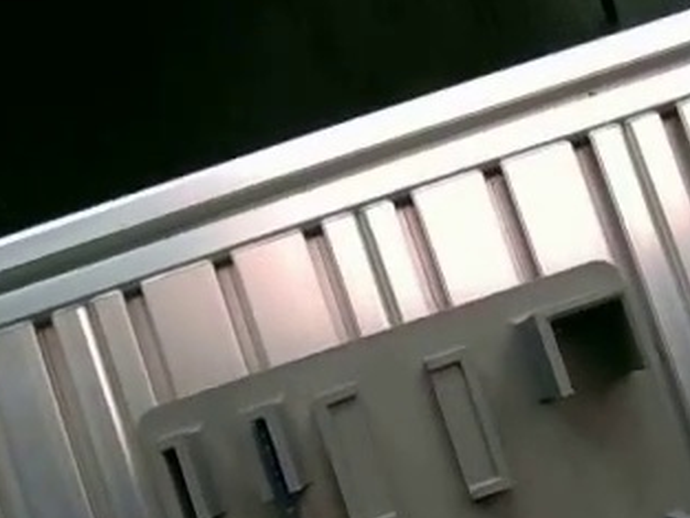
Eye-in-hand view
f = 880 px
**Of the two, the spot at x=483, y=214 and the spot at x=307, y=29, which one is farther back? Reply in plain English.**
Of the pair the spot at x=483, y=214 and the spot at x=307, y=29, the one farther out is the spot at x=307, y=29.

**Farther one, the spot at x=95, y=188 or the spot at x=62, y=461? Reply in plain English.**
Measured from the camera, the farther of the spot at x=95, y=188 and the spot at x=62, y=461 is the spot at x=95, y=188.

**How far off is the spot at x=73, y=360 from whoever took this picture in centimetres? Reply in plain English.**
The range from the camera to the spot at x=73, y=360 is 36.8 centimetres.

